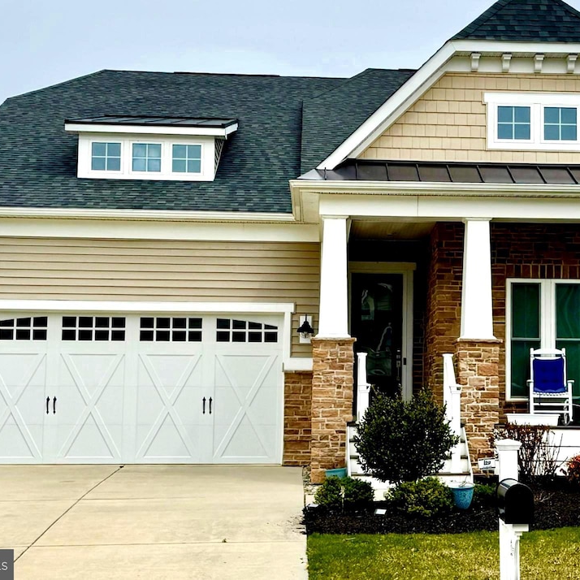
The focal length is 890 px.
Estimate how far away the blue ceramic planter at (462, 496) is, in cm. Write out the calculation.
Edge pixels: (465, 483), (465, 510)
Actual span ≈ 26.6 cm
Span in pixels = 510 − 483 = 27 px
Depth = focal length × actual span / span in pixels = 890 × 26.6 / 27 = 876.8 cm
